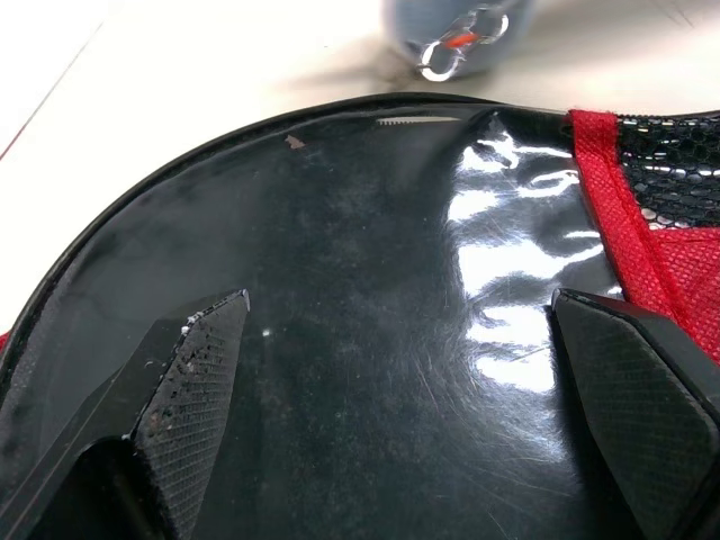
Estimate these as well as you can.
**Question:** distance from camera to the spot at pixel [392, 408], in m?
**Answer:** 0.095 m

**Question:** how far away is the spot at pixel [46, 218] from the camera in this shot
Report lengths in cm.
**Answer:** 16.1 cm

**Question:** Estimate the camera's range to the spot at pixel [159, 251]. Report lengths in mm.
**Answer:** 132 mm

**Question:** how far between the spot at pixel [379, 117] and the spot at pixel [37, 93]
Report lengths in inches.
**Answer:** 7.2 in

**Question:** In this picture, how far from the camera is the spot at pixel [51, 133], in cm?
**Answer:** 19.4 cm

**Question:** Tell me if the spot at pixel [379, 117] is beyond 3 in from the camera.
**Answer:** Yes

